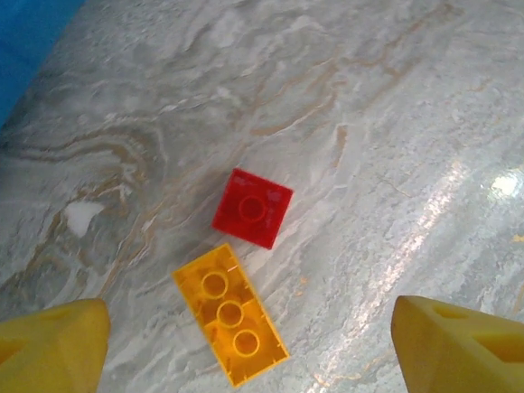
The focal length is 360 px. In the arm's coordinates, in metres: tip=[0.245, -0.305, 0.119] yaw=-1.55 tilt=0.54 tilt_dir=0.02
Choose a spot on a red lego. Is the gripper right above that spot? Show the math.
Red lego: pixel (250, 213)
Spot straight below the gripper: (248, 272)
Offset right in the picture ~ 0.001 m
Offset up in the picture ~ 0.029 m
Picture right, in the arm's axes = (cos(yaw), sin(yaw)) = (cos(-1.55), sin(-1.55)) = (0.021, -1.000)
Picture up, in the arm's axes = (-sin(yaw), cos(yaw)) = (1.000, 0.021)
Move = offset right * picture right + offset up * picture up = 0.001 * (0.021, -1.000) + 0.029 * (1.000, 0.021) = (0.029, 0.000) m
New position = tip + move = (0.245, -0.305) + (0.029, 0.000) = (0.274, -0.305) m
Length of the move = sqrt(0.029**2 + 0.000**2) = 0.029 m
Lined up (within 0.02 m)? 0.029 >= 0.02, so no
